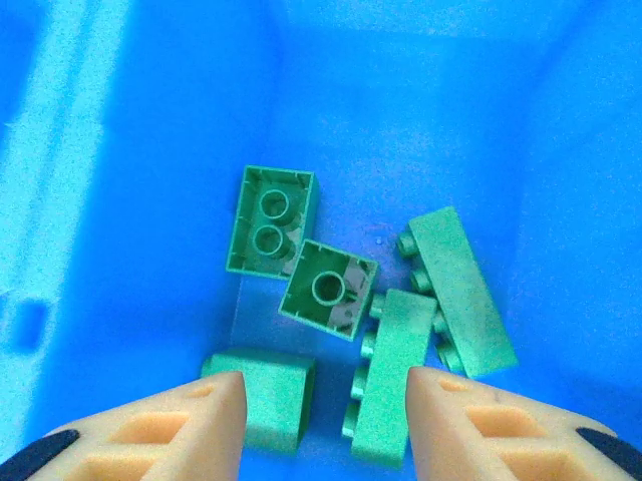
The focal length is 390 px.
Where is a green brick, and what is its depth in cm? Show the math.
Pixel: (475, 346)
Edge pixels: (422, 216), (485, 374)
Span in pixels = sqrt((485 - 422)^2 + (374 - 216)^2) = 170 px
Physical span: about 6.3 cm
Distance = focal length * physical span / span in pixels = 390 * 6.3 / 170 = 14.5 cm
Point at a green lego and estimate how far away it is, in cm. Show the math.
Pixel: (277, 197)
Edge pixels: (264, 275), (284, 170)
Span in pixels = sqrt((284 - 264)^2 + (275 - 170)^2) = 107 px
Physical span: about 4.8 cm
Distance = focal length * physical span / span in pixels = 390 * 4.8 / 107 = 17.5 cm
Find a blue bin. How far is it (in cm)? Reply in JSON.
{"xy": [494, 109], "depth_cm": 18.8}
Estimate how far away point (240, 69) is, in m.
0.157
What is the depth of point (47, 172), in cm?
8.8
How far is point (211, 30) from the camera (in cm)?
13.0
